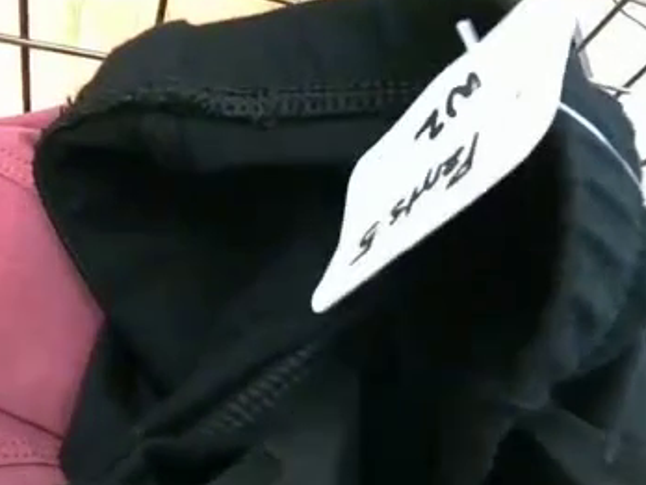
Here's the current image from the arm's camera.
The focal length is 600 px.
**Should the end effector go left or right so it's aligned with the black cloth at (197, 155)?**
left

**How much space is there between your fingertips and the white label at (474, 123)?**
~4.8 cm

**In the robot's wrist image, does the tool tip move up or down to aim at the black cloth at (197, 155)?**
up

